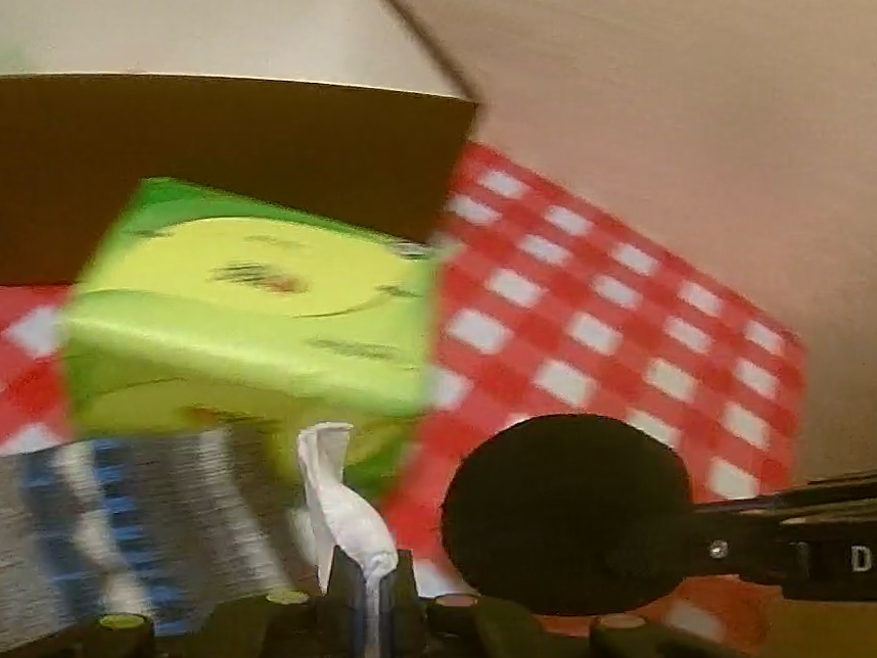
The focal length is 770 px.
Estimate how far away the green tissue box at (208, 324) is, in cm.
27.5
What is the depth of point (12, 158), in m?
0.30
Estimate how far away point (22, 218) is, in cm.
32.7
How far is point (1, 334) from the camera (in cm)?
33.5
